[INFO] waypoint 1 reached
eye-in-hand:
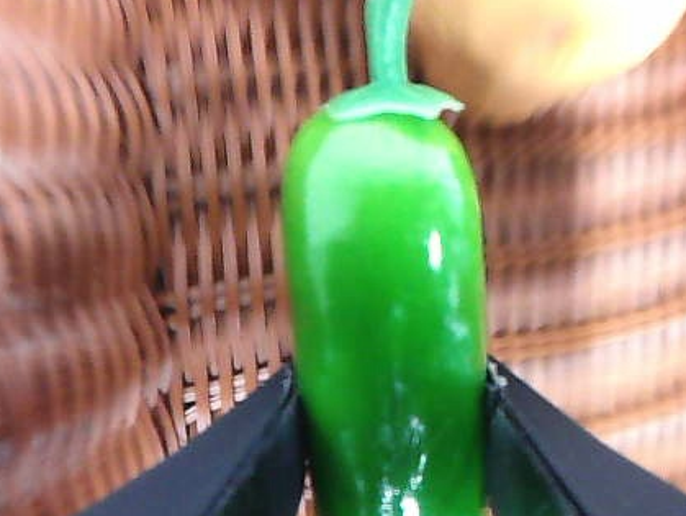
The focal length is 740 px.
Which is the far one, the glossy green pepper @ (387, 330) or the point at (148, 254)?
The point at (148, 254).
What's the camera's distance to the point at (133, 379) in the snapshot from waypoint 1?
6.2 inches.
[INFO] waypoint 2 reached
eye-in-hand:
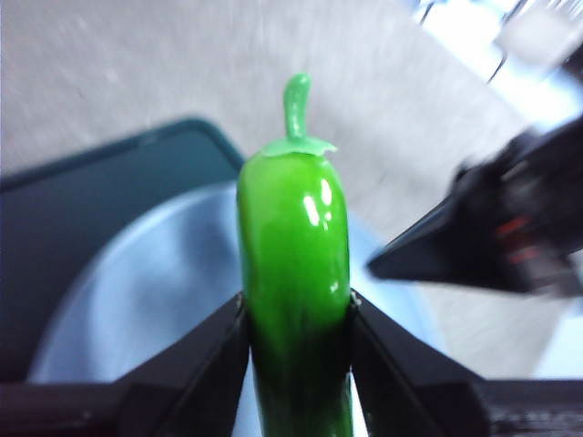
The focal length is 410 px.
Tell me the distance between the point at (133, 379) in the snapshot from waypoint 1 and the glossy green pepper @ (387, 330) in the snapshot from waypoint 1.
2.8 inches.
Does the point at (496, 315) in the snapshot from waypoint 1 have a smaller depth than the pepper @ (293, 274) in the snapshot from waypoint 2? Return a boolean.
False
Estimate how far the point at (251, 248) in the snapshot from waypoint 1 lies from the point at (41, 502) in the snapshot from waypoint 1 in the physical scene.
2.5 inches.
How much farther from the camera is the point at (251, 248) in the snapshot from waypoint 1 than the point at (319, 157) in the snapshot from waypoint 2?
2.0 inches.
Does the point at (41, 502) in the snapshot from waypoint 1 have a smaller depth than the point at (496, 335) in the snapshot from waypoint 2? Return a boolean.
True
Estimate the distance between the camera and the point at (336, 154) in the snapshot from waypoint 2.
18.6 inches.
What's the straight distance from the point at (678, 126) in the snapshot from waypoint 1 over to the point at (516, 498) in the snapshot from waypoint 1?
4.4 inches.
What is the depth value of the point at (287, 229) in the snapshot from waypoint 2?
4.1 inches.
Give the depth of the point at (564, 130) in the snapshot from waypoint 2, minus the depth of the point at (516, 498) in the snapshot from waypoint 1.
3.0 inches.
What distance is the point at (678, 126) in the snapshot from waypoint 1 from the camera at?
6.9 inches.
